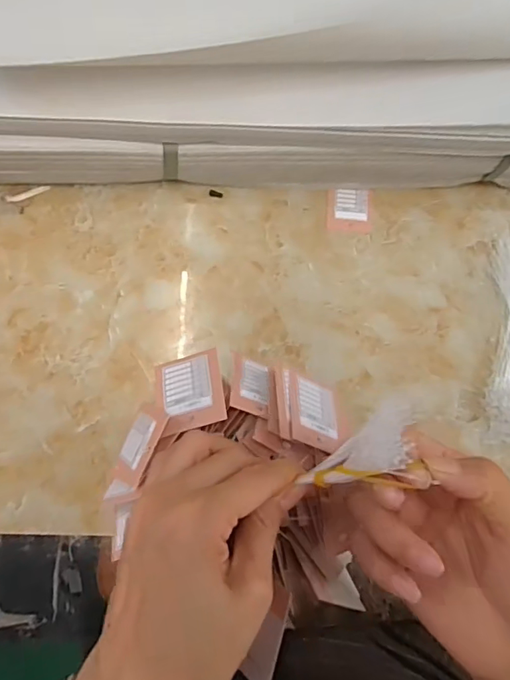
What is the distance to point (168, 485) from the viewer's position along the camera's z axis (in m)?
0.224

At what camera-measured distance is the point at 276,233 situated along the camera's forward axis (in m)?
0.414

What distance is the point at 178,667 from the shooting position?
19.1 cm

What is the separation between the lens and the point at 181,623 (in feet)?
0.634

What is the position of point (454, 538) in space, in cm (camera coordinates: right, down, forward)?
(9.8, 9.8, 24.8)

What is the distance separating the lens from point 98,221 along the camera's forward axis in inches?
15.57

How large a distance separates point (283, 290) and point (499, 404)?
19.9 cm

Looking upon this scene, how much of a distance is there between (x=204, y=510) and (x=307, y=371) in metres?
0.216

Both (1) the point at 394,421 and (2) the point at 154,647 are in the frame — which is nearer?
(2) the point at 154,647

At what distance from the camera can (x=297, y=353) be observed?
0.407m

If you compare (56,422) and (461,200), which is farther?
(461,200)

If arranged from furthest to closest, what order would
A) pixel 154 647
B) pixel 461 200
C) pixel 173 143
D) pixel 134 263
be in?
pixel 461 200
pixel 134 263
pixel 173 143
pixel 154 647

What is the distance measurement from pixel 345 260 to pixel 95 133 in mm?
214

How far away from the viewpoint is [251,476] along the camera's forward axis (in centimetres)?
22.9

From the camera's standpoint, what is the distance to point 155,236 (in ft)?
1.315

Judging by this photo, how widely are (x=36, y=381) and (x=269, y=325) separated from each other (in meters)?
0.183

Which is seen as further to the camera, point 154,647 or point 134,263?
point 134,263

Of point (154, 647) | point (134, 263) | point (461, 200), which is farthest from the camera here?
point (461, 200)

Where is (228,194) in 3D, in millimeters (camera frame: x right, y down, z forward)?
(-22, -119, 412)

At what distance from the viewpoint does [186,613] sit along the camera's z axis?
19.5 cm

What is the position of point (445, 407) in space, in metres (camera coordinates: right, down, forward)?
(0.157, 0.055, 0.415)

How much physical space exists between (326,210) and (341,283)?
0.063m

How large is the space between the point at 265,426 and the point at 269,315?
0.474ft
